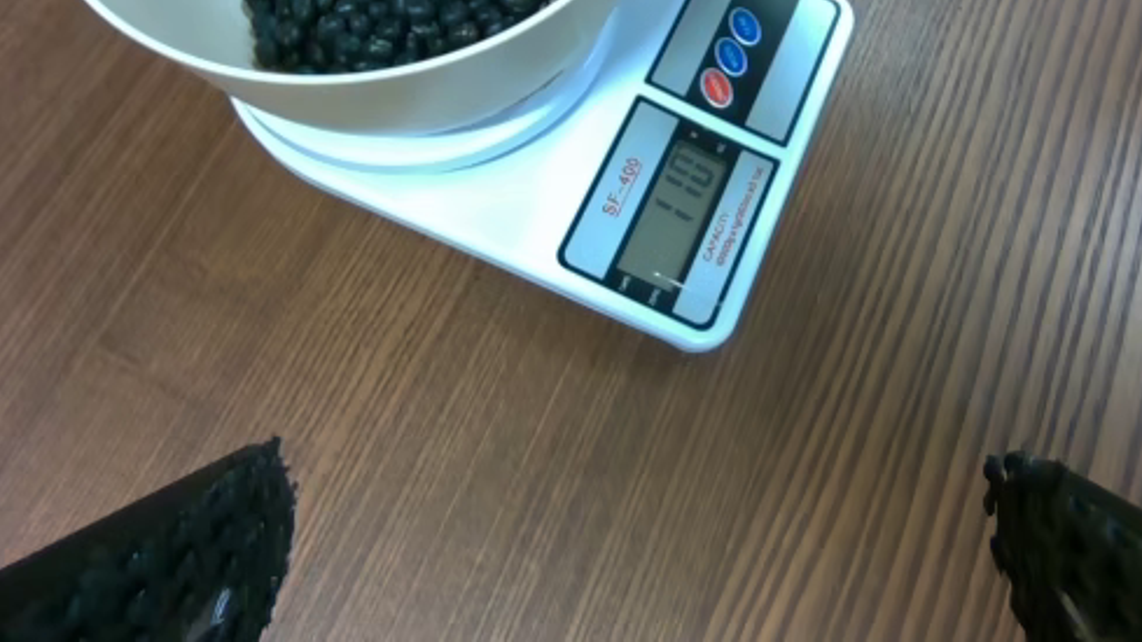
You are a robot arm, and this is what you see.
length estimate for the display at (671, 218) (centimetres) = 5.1
lens-to-display at (671, 218) distance (centimetres) = 25.7
the scale at (615, 187) z-depth (centimetres) = 25.7
width across the display at (671, 218) (centimetres) = 2.1
distance between the display at (671, 218) and the scale at (615, 187) (centimetres) = 2.2
